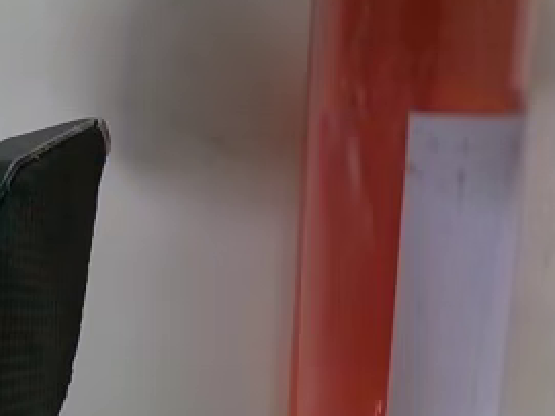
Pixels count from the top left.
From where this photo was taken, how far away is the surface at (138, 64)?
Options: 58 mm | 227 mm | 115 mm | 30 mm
115 mm

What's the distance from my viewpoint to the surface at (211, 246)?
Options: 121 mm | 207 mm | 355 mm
121 mm

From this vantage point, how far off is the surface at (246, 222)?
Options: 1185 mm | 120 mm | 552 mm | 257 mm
120 mm

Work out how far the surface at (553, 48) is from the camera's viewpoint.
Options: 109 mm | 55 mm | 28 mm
109 mm

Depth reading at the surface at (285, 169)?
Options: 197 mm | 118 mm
118 mm

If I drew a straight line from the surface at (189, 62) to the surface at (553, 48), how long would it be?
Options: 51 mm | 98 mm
51 mm

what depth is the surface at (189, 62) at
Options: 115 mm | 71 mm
115 mm

